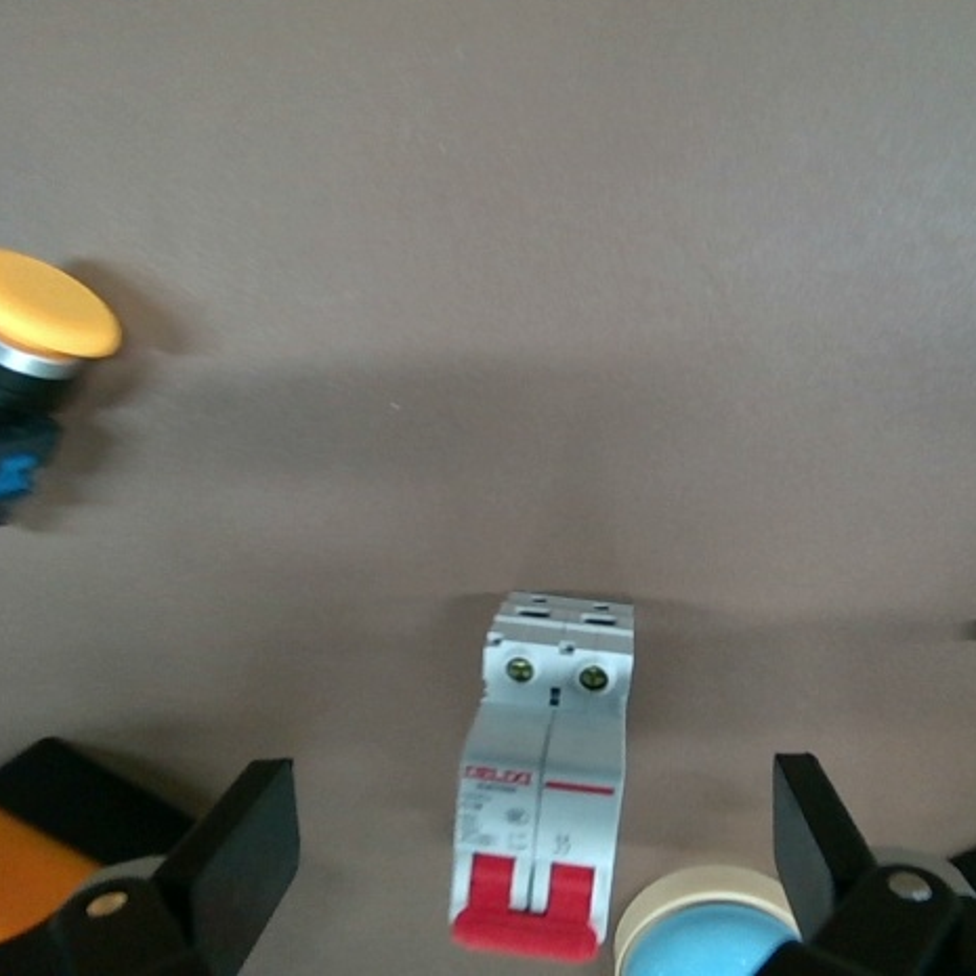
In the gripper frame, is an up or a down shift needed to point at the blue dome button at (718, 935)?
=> Down.
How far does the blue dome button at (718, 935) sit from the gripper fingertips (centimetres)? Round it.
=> 10 cm.
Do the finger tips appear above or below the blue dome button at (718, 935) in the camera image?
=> Above.
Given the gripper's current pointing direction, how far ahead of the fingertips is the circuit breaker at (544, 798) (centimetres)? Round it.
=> 1 cm.
